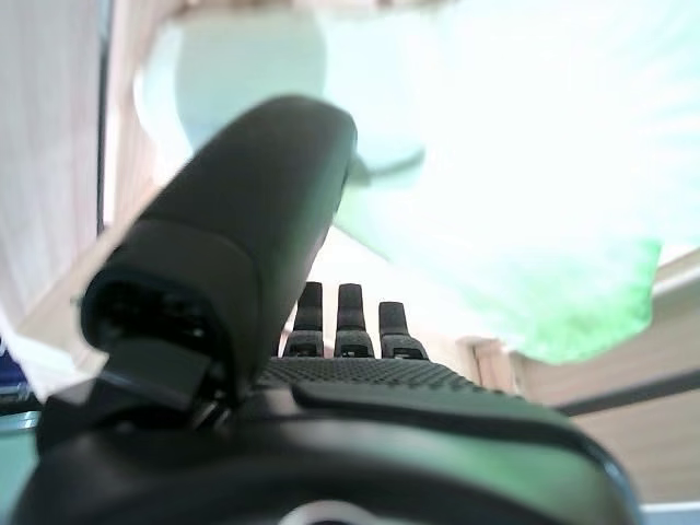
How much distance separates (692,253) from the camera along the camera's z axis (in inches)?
8.62

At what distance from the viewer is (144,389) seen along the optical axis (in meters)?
0.044

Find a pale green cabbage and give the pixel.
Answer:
[514,174]

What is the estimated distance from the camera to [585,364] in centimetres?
26.4

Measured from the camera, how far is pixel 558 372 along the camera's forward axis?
28.0cm
